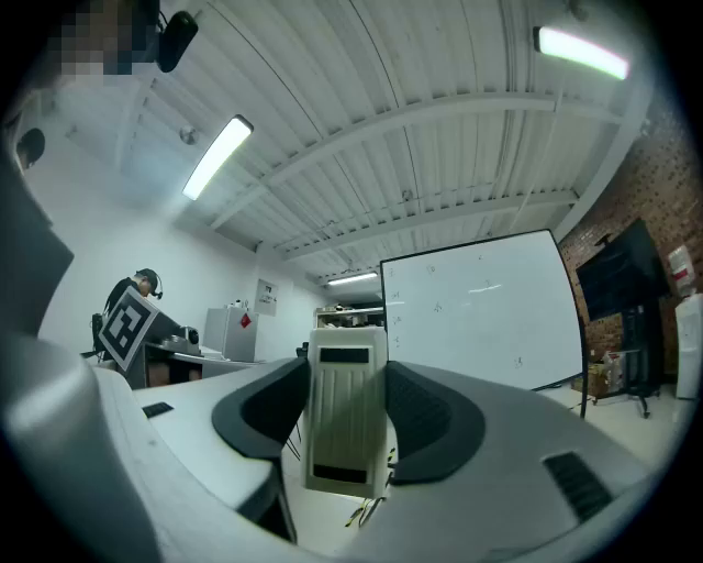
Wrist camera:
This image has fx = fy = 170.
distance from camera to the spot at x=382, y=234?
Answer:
2.45 m.
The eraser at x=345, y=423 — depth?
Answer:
0.08 m.
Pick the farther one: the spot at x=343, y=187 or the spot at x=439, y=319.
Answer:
The spot at x=343, y=187.
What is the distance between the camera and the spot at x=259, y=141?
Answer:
1.23 m.
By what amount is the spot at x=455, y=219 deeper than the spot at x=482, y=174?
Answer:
0.60 m.
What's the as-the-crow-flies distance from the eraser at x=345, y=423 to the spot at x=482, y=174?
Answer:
2.49 m.
